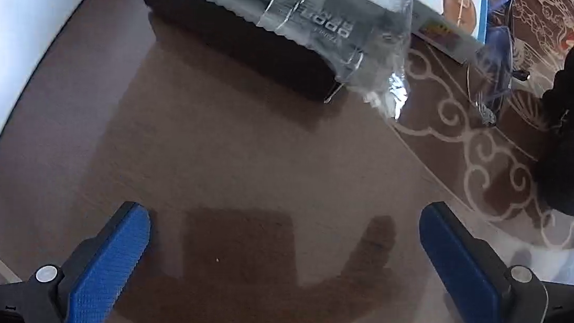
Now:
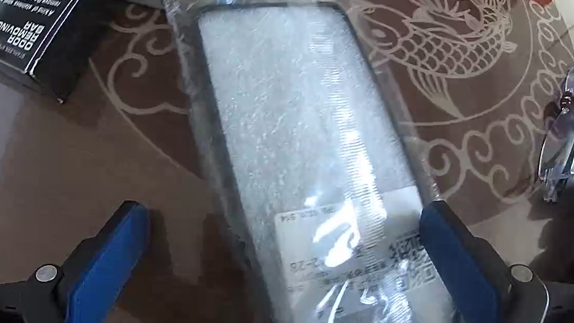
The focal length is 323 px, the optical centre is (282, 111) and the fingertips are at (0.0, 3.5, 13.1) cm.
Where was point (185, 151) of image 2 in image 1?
[448, 175]
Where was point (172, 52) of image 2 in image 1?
[429, 80]
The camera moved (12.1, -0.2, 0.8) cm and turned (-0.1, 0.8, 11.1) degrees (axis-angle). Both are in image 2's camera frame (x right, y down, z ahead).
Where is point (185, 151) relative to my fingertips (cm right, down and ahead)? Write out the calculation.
In image 1: (448, 175)
Lens distortion: too large to triangulate
Estimated depth ≈ 12.8 cm
Right of the camera ≈ -4.0 cm
Down from the camera ≈ 1.7 cm
Offset = (right, down, depth) − fingertips = (-4.0, 1.7, 12.8) − (0.0, 3.5, 13.1) = (-4.0, -1.8, -0.3) cm
Between the fingers? maybe
